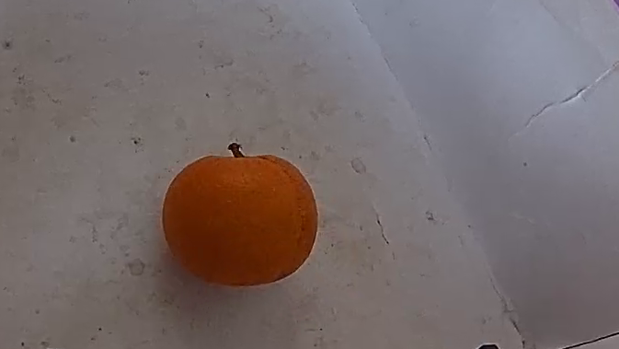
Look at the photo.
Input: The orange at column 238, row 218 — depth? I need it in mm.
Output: It's about 152 millimeters away.
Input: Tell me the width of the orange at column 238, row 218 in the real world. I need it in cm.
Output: Somewhere near 4.5 centimeters.
